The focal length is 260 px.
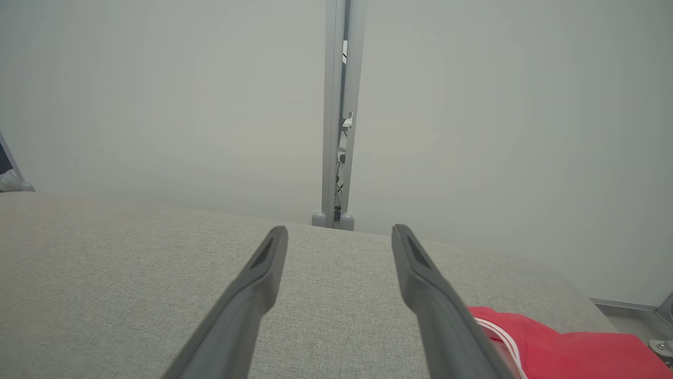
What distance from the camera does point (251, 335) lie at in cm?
6.7

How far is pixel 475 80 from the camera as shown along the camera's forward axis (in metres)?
0.522

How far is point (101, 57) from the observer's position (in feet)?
1.942

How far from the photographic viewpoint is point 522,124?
1.773ft

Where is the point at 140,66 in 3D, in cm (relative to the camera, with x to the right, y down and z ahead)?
(-45.7, -28.8, 59.3)

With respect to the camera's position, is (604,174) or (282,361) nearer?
(282,361)

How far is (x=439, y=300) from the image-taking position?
0.071 m

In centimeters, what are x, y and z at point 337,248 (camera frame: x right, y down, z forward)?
(0.2, 8.2, 35.7)

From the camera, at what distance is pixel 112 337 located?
207 millimetres

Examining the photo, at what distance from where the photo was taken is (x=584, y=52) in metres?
0.471

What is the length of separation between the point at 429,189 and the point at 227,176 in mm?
518

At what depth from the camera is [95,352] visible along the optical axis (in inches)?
7.63

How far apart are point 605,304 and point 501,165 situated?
53.7cm

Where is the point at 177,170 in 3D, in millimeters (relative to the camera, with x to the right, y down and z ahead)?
(-427, -49, 698)

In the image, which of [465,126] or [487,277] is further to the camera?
[465,126]

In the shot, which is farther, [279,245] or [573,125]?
[573,125]

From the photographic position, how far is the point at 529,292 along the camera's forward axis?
0.308 m

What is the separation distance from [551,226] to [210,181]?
2.857 ft

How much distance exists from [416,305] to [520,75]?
60.4 centimetres

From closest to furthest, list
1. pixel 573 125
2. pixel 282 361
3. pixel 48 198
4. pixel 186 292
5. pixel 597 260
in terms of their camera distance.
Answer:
pixel 282 361
pixel 186 292
pixel 48 198
pixel 573 125
pixel 597 260

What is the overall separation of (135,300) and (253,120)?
463 millimetres

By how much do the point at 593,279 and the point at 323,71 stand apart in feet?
2.846

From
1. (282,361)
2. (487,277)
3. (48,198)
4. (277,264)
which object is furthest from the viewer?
(48,198)
